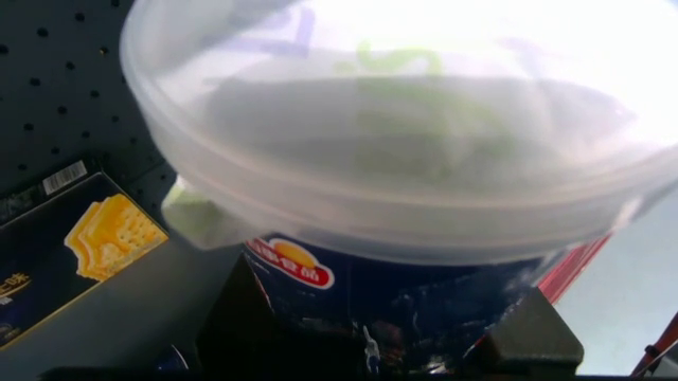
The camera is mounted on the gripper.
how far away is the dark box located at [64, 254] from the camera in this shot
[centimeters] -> 27.4 cm
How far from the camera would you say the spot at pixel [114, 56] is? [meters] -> 0.256 m
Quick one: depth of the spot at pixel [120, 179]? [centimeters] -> 30.8 cm
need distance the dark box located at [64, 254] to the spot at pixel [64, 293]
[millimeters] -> 46 mm
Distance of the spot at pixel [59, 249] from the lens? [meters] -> 0.268 m
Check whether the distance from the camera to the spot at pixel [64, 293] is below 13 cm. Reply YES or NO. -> NO
